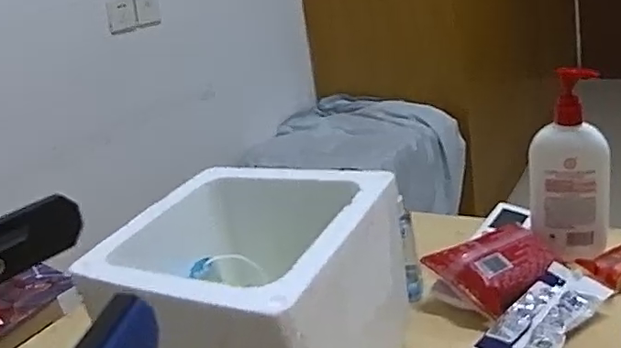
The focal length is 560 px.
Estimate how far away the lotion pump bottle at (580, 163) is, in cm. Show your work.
Physical size ~ 8.0 cm
Edges: (528, 163), (610, 163)
Size in the image = 610 - 528 = 82 px
Depth = focal length * physical size / size in the image = 560 * 8.0 / 82 = 54.6 cm
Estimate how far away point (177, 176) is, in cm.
150.3
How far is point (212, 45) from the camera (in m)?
1.602
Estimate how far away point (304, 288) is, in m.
0.283
